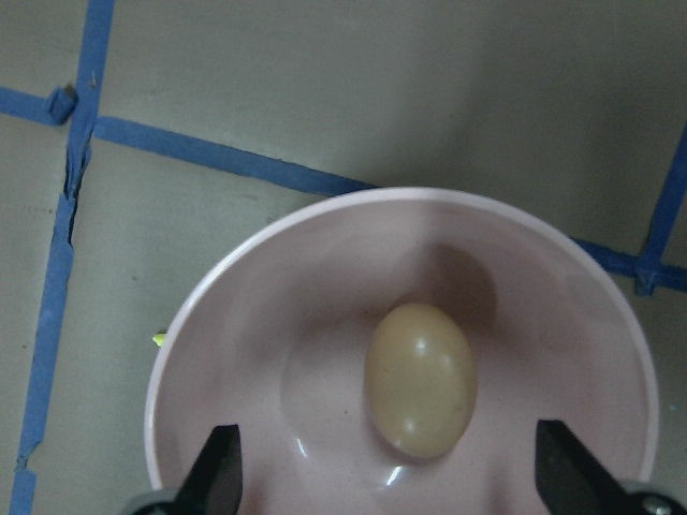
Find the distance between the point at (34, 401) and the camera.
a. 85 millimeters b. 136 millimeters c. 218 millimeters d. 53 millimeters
c
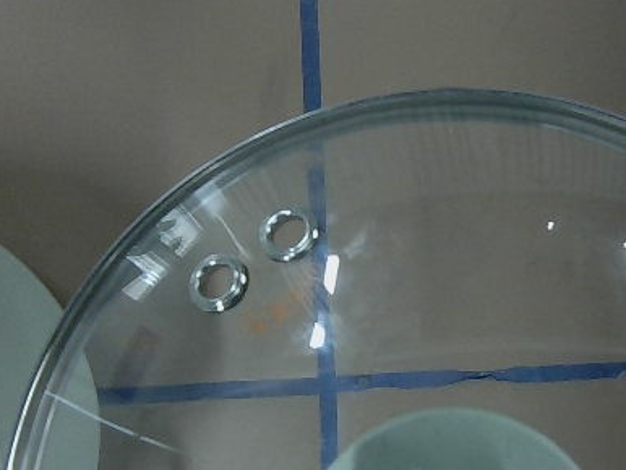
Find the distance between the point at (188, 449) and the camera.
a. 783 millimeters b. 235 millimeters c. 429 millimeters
c
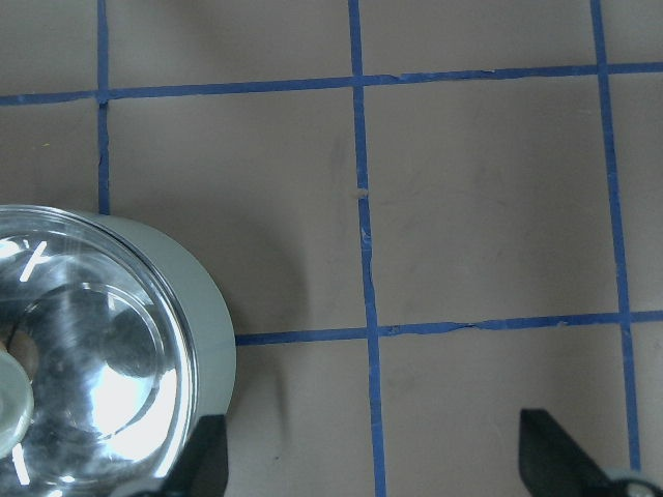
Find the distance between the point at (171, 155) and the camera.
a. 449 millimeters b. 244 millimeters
a
